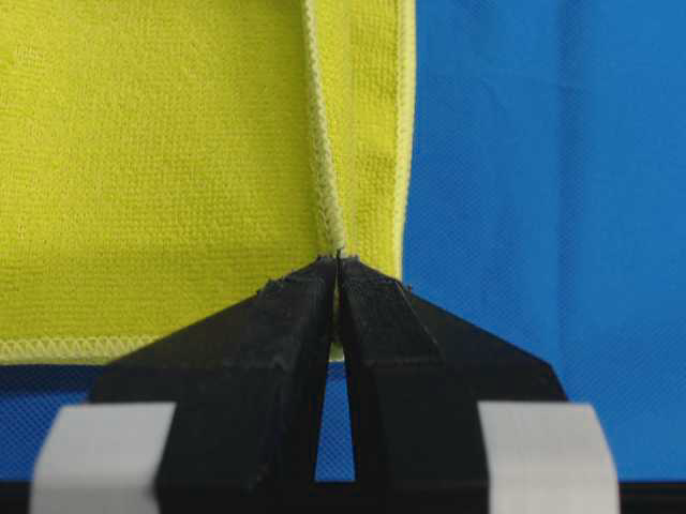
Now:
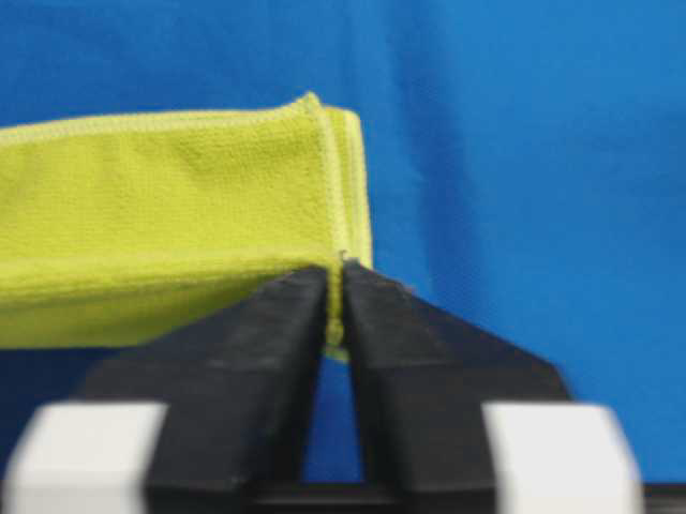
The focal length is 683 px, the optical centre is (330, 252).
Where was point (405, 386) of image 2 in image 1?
on the gripper
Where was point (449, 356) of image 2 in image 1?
on the gripper
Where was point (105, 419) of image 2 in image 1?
moved
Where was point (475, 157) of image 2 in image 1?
out of view
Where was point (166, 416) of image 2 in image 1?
on the gripper
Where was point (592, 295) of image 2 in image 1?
out of view
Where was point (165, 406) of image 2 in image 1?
on the gripper
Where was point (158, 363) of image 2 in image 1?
on the gripper
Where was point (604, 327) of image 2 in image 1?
out of view
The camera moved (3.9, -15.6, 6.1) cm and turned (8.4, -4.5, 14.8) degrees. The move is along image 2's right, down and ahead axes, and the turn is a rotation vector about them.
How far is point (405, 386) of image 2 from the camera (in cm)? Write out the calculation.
Same point in image 1: it moves with the camera, so can't triangulate
Estimated depth ≈ 9.0 cm
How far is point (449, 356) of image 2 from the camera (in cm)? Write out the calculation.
Same point in image 1: it moves with the camera, so can't triangulate
Estimated depth ≈ 9.7 cm
